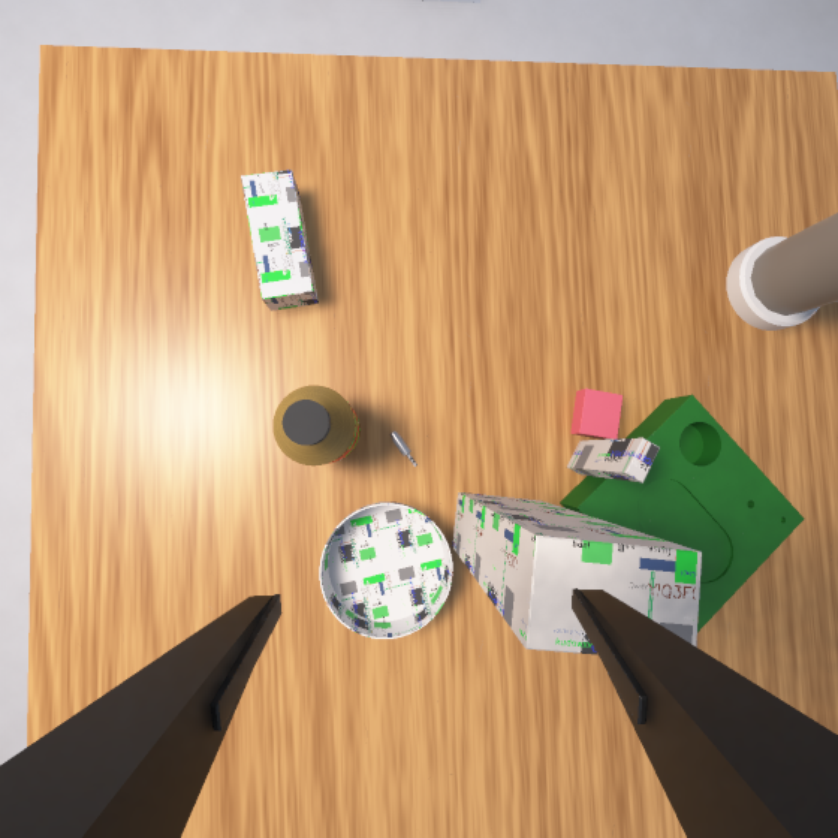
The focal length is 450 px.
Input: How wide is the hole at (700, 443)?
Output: approx. 4 cm
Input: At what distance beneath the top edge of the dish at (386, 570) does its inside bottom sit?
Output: approx. 3 cm
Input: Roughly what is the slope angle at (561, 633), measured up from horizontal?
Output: approx. 0°
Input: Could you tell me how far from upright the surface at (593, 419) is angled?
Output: approx. 90°
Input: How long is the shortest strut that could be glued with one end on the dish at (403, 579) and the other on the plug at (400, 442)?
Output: approx. 3 cm
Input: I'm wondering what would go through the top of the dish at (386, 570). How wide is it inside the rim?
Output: approx. 11 cm
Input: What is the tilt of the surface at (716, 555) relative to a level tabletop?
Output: approx. 0°
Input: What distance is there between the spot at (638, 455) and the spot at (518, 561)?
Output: approx. 15 cm
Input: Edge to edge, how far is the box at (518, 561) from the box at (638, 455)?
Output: approx. 4 cm
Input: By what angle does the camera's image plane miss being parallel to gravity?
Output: approx. 84°
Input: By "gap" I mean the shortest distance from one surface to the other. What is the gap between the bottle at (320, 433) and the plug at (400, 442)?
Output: approx. 3 cm
